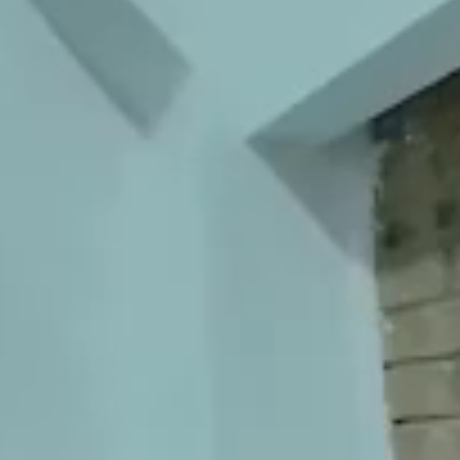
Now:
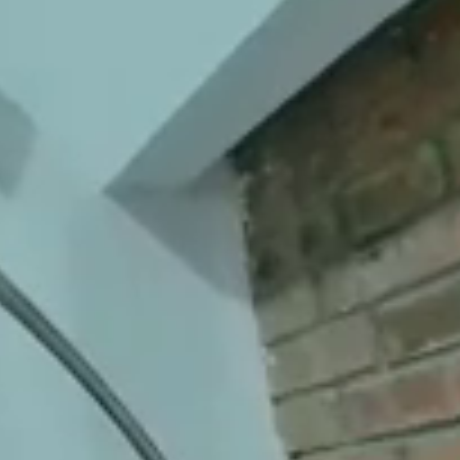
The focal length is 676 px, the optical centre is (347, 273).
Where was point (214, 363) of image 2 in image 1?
[332, 321]
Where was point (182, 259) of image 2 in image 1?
[313, 216]
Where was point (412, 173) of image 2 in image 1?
out of view
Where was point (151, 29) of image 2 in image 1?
out of view
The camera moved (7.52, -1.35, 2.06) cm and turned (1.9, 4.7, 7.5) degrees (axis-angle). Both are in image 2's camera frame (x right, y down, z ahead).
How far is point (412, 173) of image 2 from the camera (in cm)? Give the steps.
Match in image 1: out of view, so can't triangulate
Depth ≈ 56.9 cm
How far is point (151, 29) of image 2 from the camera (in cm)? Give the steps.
Match in image 1: out of view, so can't triangulate
Depth ≈ 59.0 cm
